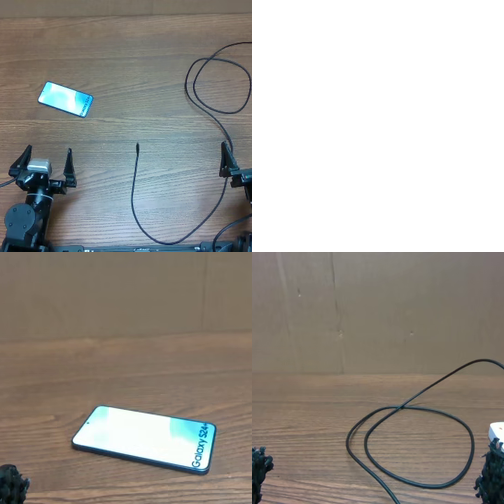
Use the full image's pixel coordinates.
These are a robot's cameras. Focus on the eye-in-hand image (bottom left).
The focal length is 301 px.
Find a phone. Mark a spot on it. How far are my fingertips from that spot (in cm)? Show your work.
Where the fingertips would meet: pixel (165, 481), depth ≈ 9.5 cm
Phone: pixel (145, 439), depth ≈ 34.3 cm
Ahead = object depth - fingertip depth = 34.3 - 9.5 = 24.8 cm
Right of the fingertips ≈ -2.6 cm
Down from the fingertips ≈ 3.9 cm
Straight-line distance = √(ahead² + right² + down²) = √(24.8² + (-2.6)² + 3.9²) = 25.2 cm
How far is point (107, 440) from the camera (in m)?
0.341
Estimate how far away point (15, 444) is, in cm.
34.9
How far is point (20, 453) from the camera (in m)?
0.337
